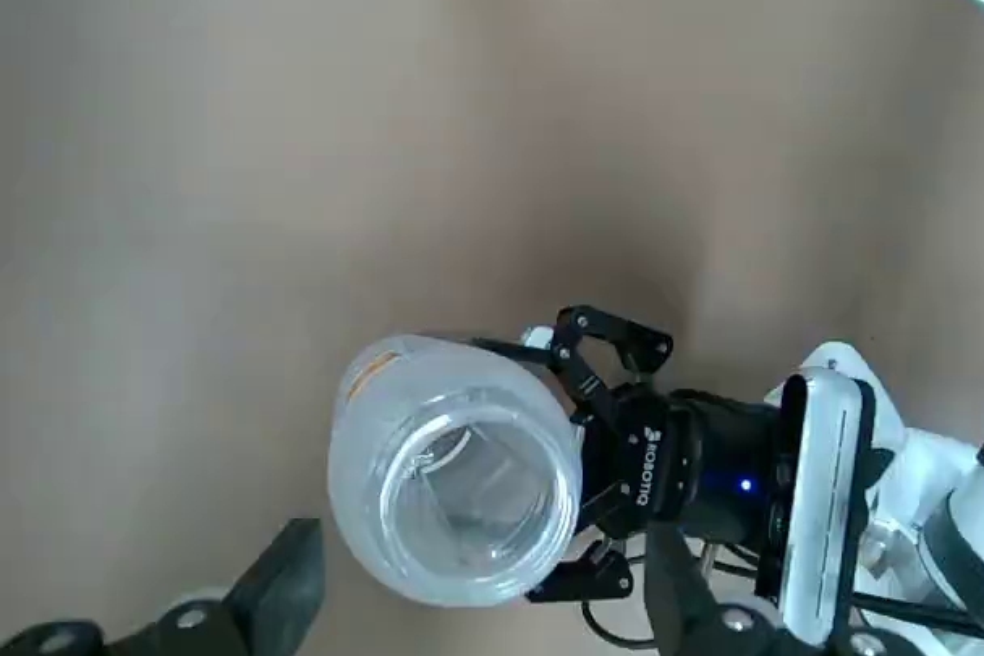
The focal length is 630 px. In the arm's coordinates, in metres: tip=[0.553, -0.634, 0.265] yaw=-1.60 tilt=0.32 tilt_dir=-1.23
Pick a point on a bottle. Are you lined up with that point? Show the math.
Bottle: pixel (455, 470)
Where the gripper would land: (432, 459)
Offset right in the image ≈ 0.009 m
Offset up in the image ≈ -0.006 m
Image right, in the arm's axes = (cos(yaw), sin(yaw)) = (cos(-1.60), sin(-1.60)) = (-0.029, -1.000)
Image up, in the arm's axes = (-sin(yaw), cos(yaw)) = (1.000, -0.029)
Move = offset right × image right + offset up × image up = 0.009 × (-0.029, -1.000) + (-0.006) × (1.000, -0.029) = (-0.006, -0.009) m
Goal = tip + move = (0.553, -0.634) + (-0.006, -0.009) = (0.547, -0.643) m
Length of the move = √((-0.006)² + (-0.009)²) = 0.011 m
Lined up (within 0.02 m)? 0.011 < 0.02, so yes
